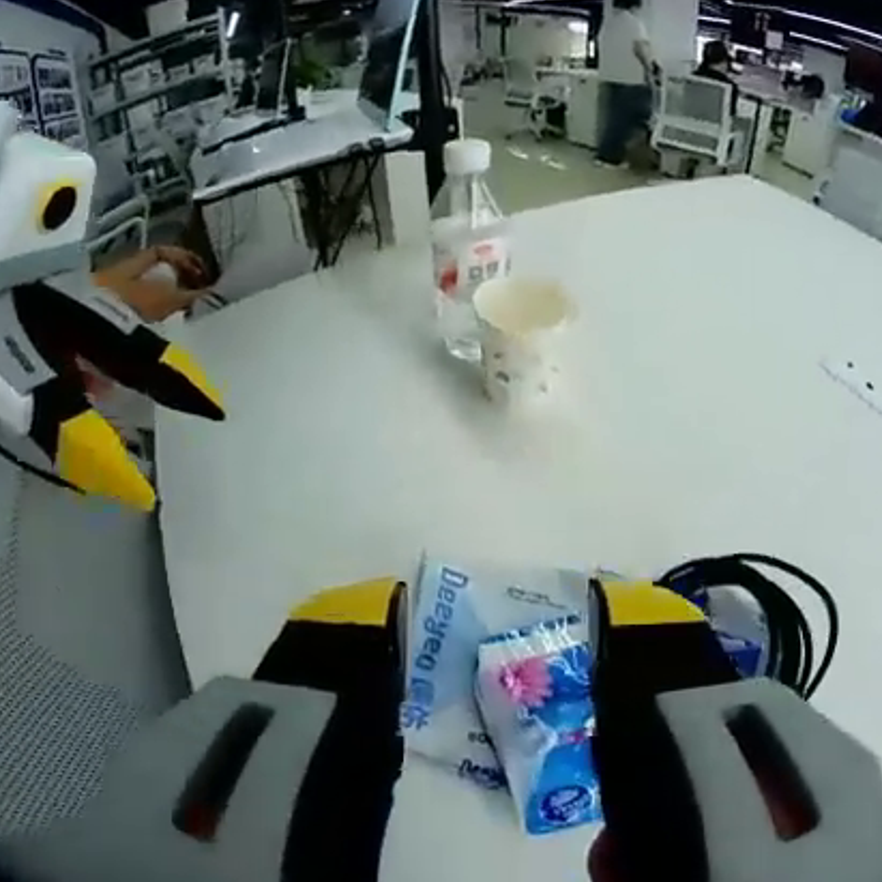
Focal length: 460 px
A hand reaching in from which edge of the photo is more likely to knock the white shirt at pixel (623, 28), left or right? right
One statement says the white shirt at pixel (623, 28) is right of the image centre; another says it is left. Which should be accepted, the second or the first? the first
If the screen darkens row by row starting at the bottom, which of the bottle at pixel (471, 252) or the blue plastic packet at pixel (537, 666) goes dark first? the blue plastic packet
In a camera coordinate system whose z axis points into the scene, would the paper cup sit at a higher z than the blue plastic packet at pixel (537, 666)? yes
